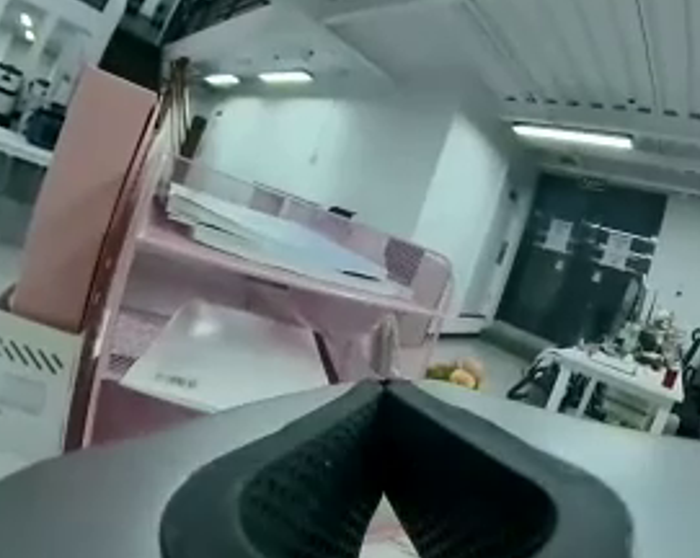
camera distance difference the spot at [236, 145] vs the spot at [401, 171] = 4.2 ft
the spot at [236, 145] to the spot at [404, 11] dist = 10.3 ft
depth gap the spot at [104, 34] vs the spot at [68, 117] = 10.2 ft
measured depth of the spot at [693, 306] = 11.7 ft
